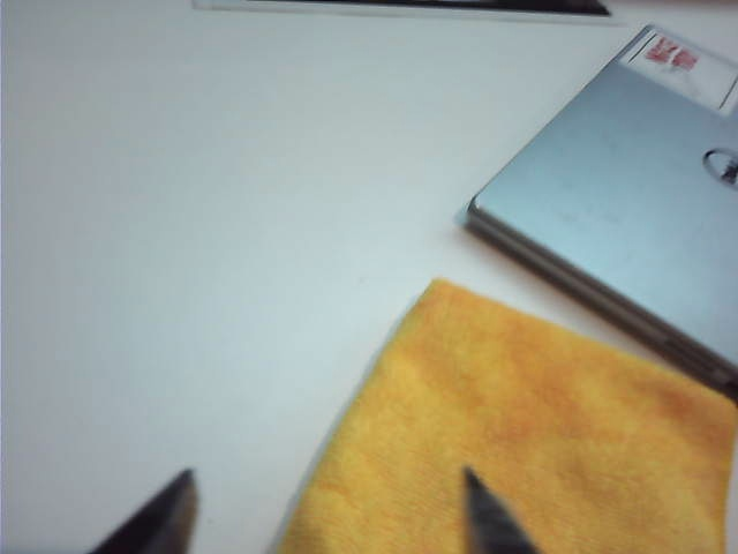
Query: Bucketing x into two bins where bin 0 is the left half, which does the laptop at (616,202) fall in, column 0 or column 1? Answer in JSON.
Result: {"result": "column 1"}
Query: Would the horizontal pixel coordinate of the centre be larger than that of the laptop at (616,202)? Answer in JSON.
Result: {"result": "no"}
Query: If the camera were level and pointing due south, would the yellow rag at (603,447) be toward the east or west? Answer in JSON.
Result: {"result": "west"}
